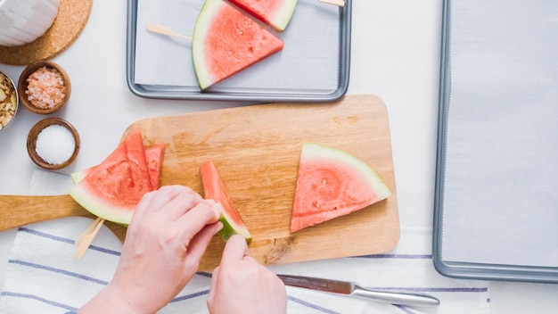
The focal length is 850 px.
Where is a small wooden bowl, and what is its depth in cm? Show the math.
Pixel: (25, 86)
Opposite edges: (18, 92), (69, 79)
Apparent size = √((69 - 18)² + (92 - 79)²) = 53 px
Real size ≈ 6.3 cm
Distance from the camera = focal length · real size / apparent size = 850 · 6.3 / 53 = 101.0 cm
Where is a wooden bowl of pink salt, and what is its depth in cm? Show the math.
Pixel: (44, 87)
Opposite edges: (20, 101), (67, 73)
Apparent size = √((67 - 20)² + (101 - 73)²) = 55 px
Real size ≈ 6.5 cm
Distance from the camera = focal length · real size / apparent size = 850 · 6.5 / 55 = 100.5 cm
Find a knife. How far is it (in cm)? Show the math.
Pixel: (361, 291)
Opposite edges: (277, 275), (438, 303)
Apparent size = √((438 - 277)² + (303 - 275)²) = 163 px
Real size ≈ 19.7 cm
Distance from the camera = focal length · real size / apparent size = 850 · 19.7 / 163 = 102.7 cm
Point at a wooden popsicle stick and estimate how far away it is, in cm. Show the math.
Pixel: (165, 31)
Opposite edges: (146, 25), (191, 38)
Apparent size = √((191 - 146)² + (38 - 25)²) = 47 px
Real size ≈ 5.7 cm
Distance from the camera = focal length · real size / apparent size = 850 · 5.7 / 47 = 103.1 cm
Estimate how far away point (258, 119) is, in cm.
104.5
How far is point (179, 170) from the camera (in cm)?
104.7
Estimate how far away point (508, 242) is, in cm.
103.5
